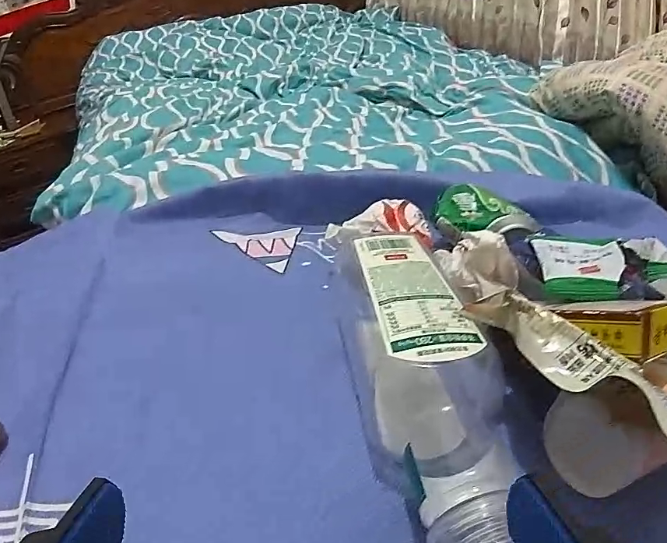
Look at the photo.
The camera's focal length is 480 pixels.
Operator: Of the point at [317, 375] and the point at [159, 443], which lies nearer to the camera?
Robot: The point at [159, 443]
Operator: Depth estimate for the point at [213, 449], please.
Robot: 21.4 cm
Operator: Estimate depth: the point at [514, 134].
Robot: 70.4 cm
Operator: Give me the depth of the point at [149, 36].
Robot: 164.4 cm
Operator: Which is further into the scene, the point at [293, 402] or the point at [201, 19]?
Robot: The point at [201, 19]
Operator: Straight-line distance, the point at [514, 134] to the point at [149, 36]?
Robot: 155.2 cm
